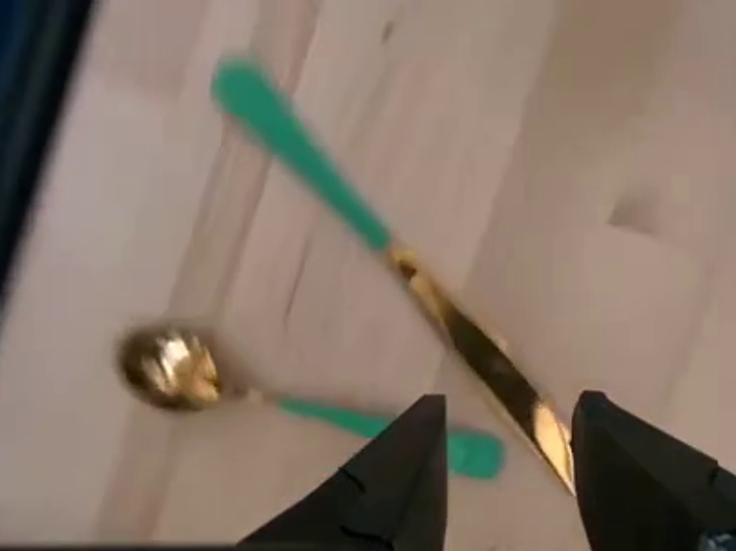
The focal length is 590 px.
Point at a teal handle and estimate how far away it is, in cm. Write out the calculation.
Pixel: (245, 92)
Opposite edges: (219, 67), (389, 237)
Size in pixels = sqrt((389 - 219)^2 + (237 - 67)^2) = 240 px
Real size ≈ 10.3 cm
Distance from the camera = focal length * real size / size in pixels = 590 * 10.3 / 240 = 25.3 cm
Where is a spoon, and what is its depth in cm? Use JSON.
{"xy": [168, 363], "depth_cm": 24.5}
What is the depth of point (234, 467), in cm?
25.4
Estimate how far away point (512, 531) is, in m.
0.248
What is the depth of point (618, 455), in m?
0.080
